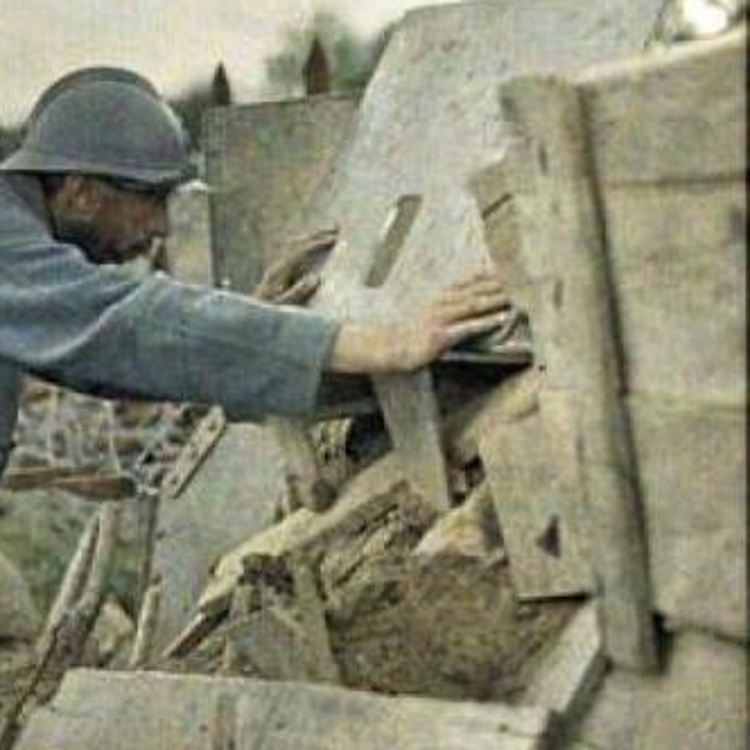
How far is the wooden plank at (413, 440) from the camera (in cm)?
424.2
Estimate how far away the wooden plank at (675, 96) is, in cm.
302.5
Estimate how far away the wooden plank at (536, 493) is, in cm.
379.9
